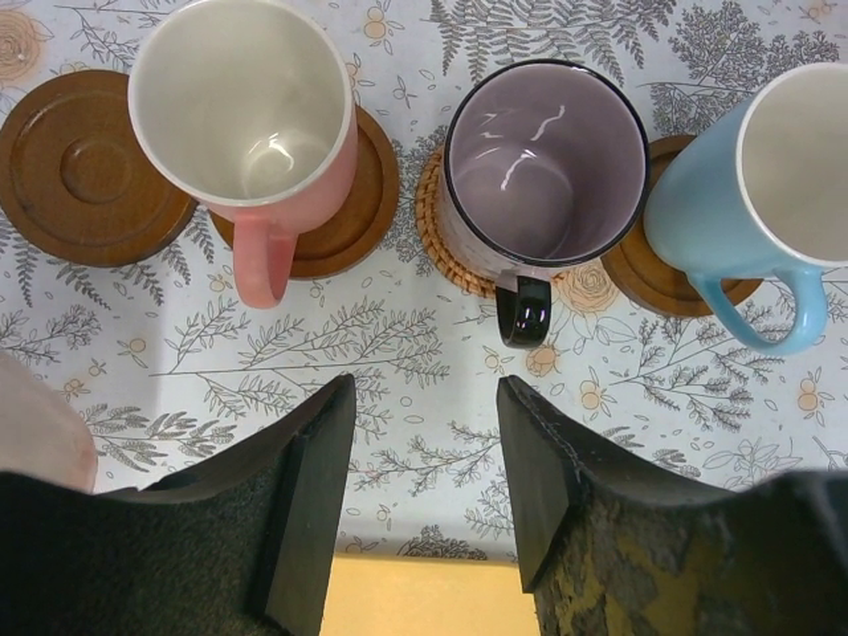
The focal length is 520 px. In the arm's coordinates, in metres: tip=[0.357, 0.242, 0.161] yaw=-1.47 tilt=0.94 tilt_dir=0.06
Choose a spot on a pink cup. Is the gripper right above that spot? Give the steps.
Pink cup: at (243, 111)
Where the gripper would land: (414, 373)
Offset right in the picture ≈ -0.085 m
Offset up in the picture ≈ 0.130 m
Picture right, in the arm's axes = (cos(yaw), sin(yaw)) = (cos(-1.47), sin(-1.47)) = (0.101, -0.995)
Picture up, in the arm's axes = (-sin(yaw), cos(yaw)) = (0.995, 0.101)
Move = offset right * picture right + offset up * picture up = -0.085 * (0.101, -0.995) + 0.130 * (0.995, 0.101) = (0.121, 0.098) m
Goal = tip + move = (0.357, 0.242) + (0.121, 0.098) = (0.478, 0.340) m
Distance to move = sqrt(0.121^2 + 0.098^2) = 0.156 m
Lined up (within 0.02 m)? 0.156 >= 0.02, so no
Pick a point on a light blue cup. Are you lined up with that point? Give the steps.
Light blue cup: at (749, 204)
Where the gripper would land: (414, 373)
Offset right in the picture ≈ 0.128 m
Offset up in the picture ≈ 0.067 m
Picture right, in the arm's axes = (cos(yaw), sin(yaw)) = (cos(-1.47), sin(-1.47)) = (0.101, -0.995)
Picture up, in the arm's axes = (-sin(yaw), cos(yaw)) = (0.995, 0.101)
Move = offset right * picture right + offset up * picture up = 0.128 * (0.101, -0.995) + 0.067 * (0.995, 0.101) = (0.080, -0.121) m
Goal = tip + move = (0.357, 0.242) + (0.080, -0.121) = (0.437, 0.121) m
Distance to move = sqrt(0.080^2 + (-0.121)^2) = 0.145 m
Lined up (within 0.02 m)? 0.145 >= 0.02, so no
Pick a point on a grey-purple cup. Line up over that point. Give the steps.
Grey-purple cup: at (546, 166)
Where the gripper would land: (414, 373)
Offset right in the picture ≈ 0.075 m
Offset up in the picture ≈ 0.118 m
Picture right, in the arm's axes = (cos(yaw), sin(yaw)) = (cos(-1.47), sin(-1.47)) = (0.101, -0.995)
Picture up, in the arm's axes = (-sin(yaw), cos(yaw)) = (0.995, 0.101)
Move = offset right * picture right + offset up * picture up = 0.075 * (0.101, -0.995) + 0.118 * (0.995, 0.101) = (0.125, -0.063) m
Goal = tip + move = (0.357, 0.242) + (0.125, -0.063) = (0.482, 0.179) m
Distance to move = sqrt(0.125^2 + (-0.063)^2) = 0.140 m
Lined up before the move (within 0.02 m)? 0.140 >= 0.02, so no
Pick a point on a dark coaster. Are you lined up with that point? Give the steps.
Dark coaster: at (84, 195)
Where the gripper would land: (414, 373)
Offset right in the picture ≈ -0.185 m
Offset up in the picture ≈ 0.100 m
Picture right, in the arm's axes = (cos(yaw), sin(yaw)) = (cos(-1.47), sin(-1.47)) = (0.101, -0.995)
Picture up, in the arm's axes = (-sin(yaw), cos(yaw)) = (0.995, 0.101)
Move = offset right * picture right + offset up * picture up = -0.185 * (0.101, -0.995) + 0.100 * (0.995, 0.101) = (0.081, 0.194) m
Goal = tip + move = (0.357, 0.242) + (0.081, 0.194) = (0.438, 0.436) m
Distance to move = sqrt(0.081^2 + 0.194^2) = 0.210 m
Lined up (within 0.02 m)? 0.210 >= 0.02, so no
